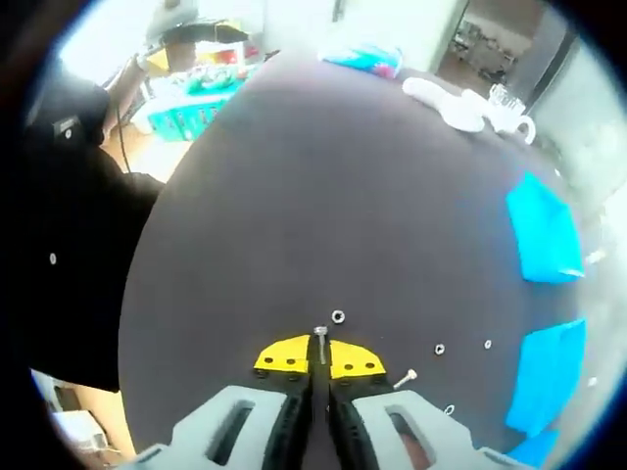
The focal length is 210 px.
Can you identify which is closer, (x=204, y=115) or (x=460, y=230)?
(x=460, y=230)

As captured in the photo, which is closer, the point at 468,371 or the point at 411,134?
the point at 468,371

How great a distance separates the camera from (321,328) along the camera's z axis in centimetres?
11.9

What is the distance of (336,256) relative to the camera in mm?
140

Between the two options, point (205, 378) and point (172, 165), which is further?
point (172, 165)

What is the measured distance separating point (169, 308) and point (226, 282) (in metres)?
0.05

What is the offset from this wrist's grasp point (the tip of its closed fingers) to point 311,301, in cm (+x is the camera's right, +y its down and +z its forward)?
(-2.0, -1.7, 0.1)

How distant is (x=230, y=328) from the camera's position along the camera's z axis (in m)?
0.12

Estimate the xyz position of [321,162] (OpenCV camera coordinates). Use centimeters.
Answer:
(-0.2, -6.8, 16.9)

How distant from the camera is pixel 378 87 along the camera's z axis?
0.24 meters

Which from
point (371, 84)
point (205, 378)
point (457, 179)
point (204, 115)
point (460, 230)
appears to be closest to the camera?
point (205, 378)

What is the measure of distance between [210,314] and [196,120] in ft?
4.41

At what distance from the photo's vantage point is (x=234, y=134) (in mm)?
177

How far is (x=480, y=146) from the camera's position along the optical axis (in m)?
0.22

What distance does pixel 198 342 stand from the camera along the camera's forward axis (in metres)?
0.11

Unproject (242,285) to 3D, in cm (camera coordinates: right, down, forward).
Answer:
(-5.4, 2.9, 12.8)

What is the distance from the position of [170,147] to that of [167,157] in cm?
9.9

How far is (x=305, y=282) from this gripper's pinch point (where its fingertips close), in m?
0.04

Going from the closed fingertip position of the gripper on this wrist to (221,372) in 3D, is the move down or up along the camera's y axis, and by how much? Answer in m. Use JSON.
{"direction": "down", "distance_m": 0.032}

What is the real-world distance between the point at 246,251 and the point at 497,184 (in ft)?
0.96

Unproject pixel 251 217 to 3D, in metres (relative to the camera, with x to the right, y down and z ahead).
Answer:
(-0.054, -0.017, 0.145)

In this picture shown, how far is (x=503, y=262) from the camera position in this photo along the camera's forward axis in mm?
151

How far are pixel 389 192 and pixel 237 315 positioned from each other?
0.15m

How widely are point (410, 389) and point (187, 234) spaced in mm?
202

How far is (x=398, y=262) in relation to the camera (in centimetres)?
14.2

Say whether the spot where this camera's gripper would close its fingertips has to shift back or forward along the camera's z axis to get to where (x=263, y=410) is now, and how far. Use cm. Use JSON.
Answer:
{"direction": "back", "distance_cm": 8.4}

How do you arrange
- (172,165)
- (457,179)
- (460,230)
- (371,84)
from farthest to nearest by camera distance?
(172,165)
(371,84)
(457,179)
(460,230)
